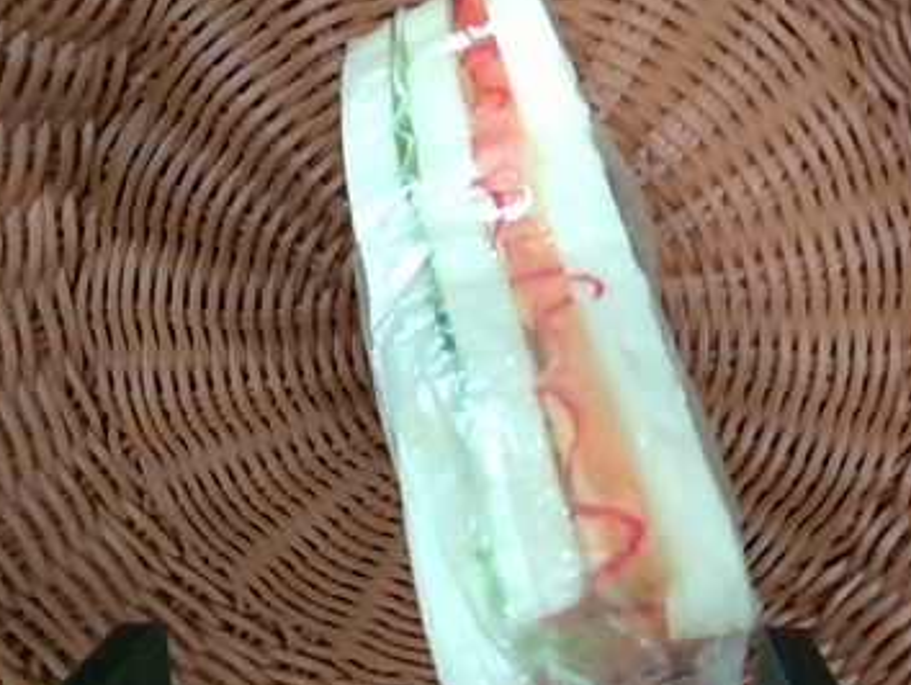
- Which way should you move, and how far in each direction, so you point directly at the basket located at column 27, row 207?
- 11.6 centimeters left, 6.6 centimeters up
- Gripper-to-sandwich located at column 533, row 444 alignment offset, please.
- 1.0 centimeters right, 3.1 centimeters up
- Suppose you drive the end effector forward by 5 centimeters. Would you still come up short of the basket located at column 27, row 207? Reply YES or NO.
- YES
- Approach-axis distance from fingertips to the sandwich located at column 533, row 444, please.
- approx. 0.8 centimeters
